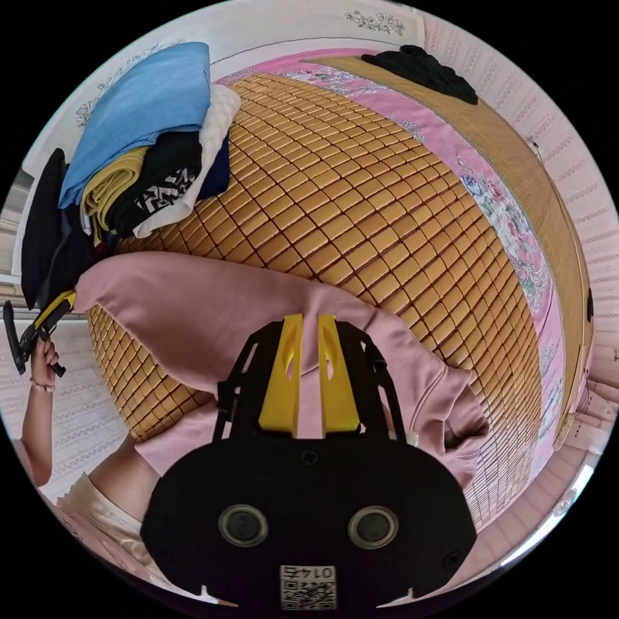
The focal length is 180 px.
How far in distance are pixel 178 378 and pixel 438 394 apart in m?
0.323

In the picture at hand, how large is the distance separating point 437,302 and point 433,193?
0.155 m

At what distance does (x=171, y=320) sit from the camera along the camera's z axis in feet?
0.614

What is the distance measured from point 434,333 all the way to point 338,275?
0.132m

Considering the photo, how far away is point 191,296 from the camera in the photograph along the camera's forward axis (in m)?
0.187

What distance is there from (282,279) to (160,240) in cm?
20.7

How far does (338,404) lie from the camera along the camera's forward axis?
66mm

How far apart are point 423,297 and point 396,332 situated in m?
0.054

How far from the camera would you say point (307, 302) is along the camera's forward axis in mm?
181

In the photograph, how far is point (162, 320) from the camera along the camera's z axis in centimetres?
18.7

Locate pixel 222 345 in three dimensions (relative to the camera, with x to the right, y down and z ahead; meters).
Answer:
(-0.098, 0.032, 0.185)

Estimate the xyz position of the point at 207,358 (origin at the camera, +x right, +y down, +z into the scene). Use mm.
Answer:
(-119, 48, 185)

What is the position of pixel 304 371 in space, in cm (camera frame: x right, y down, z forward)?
(-0.7, 5.6, 18.0)

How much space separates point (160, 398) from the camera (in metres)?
0.188

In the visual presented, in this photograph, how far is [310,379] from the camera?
181 millimetres

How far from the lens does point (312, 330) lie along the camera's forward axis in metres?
0.180

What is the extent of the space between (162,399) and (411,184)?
1.479 ft

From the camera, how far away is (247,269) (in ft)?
0.610
